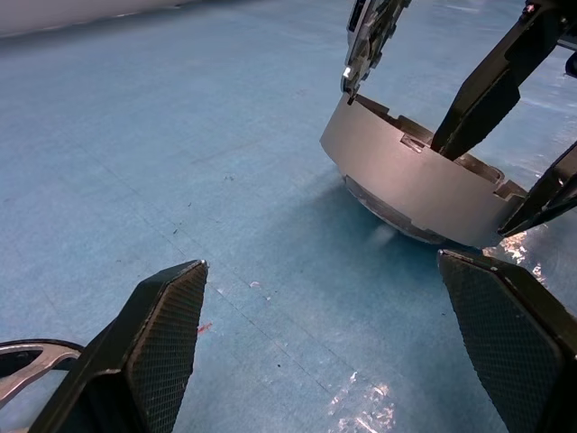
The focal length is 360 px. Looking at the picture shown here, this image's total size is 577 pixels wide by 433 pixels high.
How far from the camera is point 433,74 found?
1.251 feet

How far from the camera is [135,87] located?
0.311 metres

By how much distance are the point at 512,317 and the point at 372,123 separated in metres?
0.089

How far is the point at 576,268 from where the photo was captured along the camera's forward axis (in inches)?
6.42

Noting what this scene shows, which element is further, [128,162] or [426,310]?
[128,162]

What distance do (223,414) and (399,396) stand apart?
0.191 ft

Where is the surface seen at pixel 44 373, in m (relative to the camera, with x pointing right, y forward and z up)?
(-0.079, 0.113, -0.049)

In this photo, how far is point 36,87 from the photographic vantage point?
1.022 ft

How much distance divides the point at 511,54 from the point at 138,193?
0.619 ft

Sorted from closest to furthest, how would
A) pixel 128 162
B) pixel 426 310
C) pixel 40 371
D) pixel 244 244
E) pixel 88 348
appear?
pixel 88 348 → pixel 40 371 → pixel 426 310 → pixel 244 244 → pixel 128 162

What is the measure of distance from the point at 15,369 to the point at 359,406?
0.372ft

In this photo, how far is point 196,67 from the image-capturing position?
0.350m

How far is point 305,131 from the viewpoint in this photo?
0.255 meters

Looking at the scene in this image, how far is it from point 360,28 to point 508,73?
6.4 cm

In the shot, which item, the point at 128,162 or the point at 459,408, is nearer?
the point at 459,408

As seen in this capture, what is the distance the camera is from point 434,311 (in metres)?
0.141

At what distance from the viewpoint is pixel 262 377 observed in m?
0.122

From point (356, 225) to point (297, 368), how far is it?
0.080m

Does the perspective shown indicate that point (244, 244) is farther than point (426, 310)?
Yes

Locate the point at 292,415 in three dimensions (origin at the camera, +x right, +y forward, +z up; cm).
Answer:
(0.1, 11.4, -6.2)

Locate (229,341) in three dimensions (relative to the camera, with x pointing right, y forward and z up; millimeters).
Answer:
(-22, 131, -44)

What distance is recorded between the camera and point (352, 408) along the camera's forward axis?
11.5 cm

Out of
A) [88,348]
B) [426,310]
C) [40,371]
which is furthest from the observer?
[426,310]
